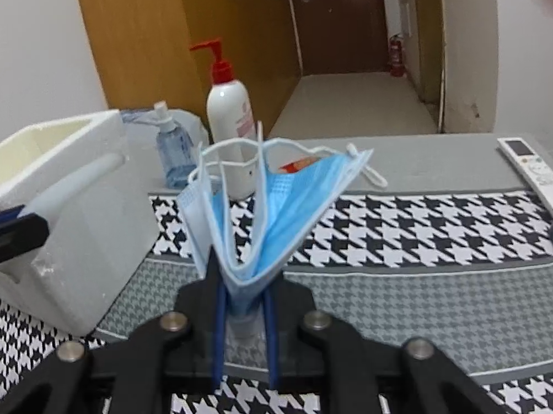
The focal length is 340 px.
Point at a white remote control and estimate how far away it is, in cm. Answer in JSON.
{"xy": [532, 173], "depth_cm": 30.8}
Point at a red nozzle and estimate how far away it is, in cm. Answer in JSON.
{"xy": [222, 71], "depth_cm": 37.9}
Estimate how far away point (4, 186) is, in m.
0.209
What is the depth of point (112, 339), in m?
0.265
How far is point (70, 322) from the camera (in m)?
0.255
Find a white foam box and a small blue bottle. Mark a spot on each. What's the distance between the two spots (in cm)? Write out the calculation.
White foam box: pixel (66, 282), depth ≈ 25.1 cm
Small blue bottle: pixel (173, 141), depth ≈ 46.9 cm
Gap across the image ≈ 14.8 cm
Depth gap = 46.9 − 25.1 = 21.8 cm
Total distance = √(gap across the image² + depth gap²) = √(14.8² + 21.8²) = 26.3 cm
